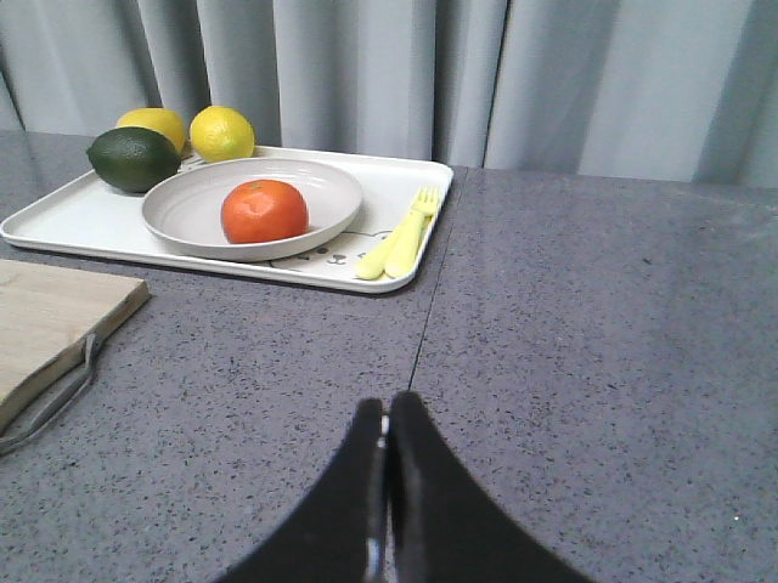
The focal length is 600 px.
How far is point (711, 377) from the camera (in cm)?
38.0
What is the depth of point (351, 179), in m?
0.58
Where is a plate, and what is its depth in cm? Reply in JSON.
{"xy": [182, 207], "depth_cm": 58.7}
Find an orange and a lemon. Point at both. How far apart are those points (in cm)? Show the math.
Orange: pixel (263, 211), depth ~ 47.1 cm
Lemon: pixel (220, 130), depth ~ 64.1 cm
Offset in the image plane ~ 13.2 cm
Depth offset = 64.1 - 47.1 = 17.0 cm
Straight-line distance = sqrt(offset in the image plane**2 + depth offset**2) = sqrt(13.2**2 + 17.0**2) = 21.5 cm
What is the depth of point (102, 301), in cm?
42.5
